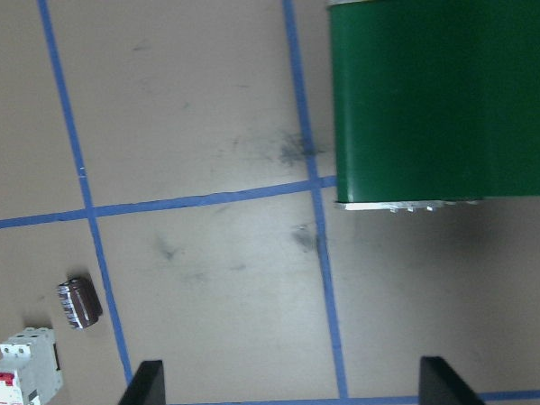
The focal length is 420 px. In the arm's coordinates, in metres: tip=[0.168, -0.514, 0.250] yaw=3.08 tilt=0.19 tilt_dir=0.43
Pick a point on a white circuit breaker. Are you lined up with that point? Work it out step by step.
White circuit breaker: pixel (25, 379)
Spot straight below the gripper: (311, 226)
Gap right in the image: about -0.292 m
Gap up in the image: about -0.161 m
Image right, in the arm's axes = (cos(yaw), sin(yaw)) = (cos(3.08), sin(3.08)) = (-0.998, 0.062)
Image up, in the arm's axes = (-sin(yaw), cos(yaw)) = (-0.062, -0.998)
Move = gap right * image right + gap up * image up = -0.292 * (-0.998, 0.062) + (-0.161) * (-0.062, -0.998) = (0.301, 0.143) m
Goal = tip + move = (0.168, -0.514) + (0.301, 0.143) = (0.469, -0.371) m
Distance to move = sqrt(0.301^2 + 0.143^2) = 0.333 m
Lined up (within 0.02 m)? 0.333 >= 0.02, so no
